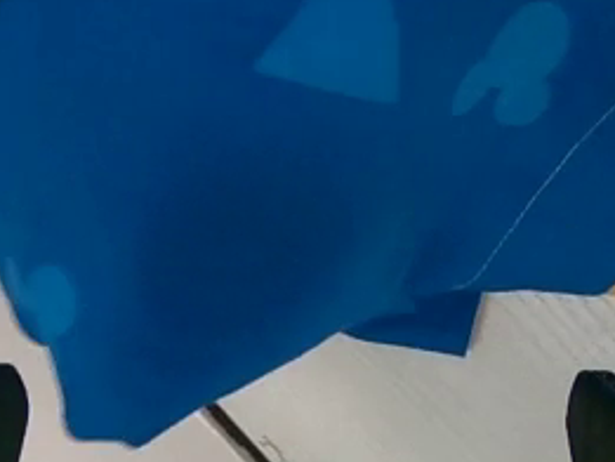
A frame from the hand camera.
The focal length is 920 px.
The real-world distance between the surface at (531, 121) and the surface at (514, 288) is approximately 6 cm.
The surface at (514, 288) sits 27 cm from the camera.
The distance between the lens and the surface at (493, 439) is 31 cm.
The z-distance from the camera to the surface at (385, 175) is 22 cm.
